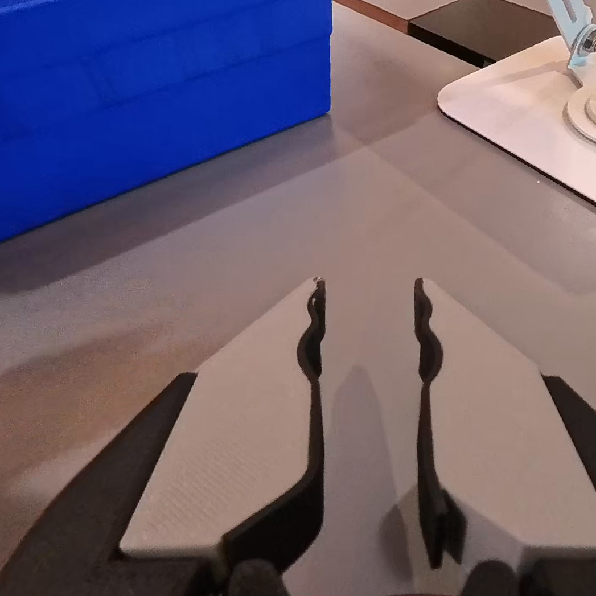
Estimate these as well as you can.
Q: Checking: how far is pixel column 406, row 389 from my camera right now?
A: Around 18.7 cm
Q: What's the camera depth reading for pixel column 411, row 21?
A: Around 41.4 cm
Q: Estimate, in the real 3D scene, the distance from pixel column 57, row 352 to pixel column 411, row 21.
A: Around 39.0 cm
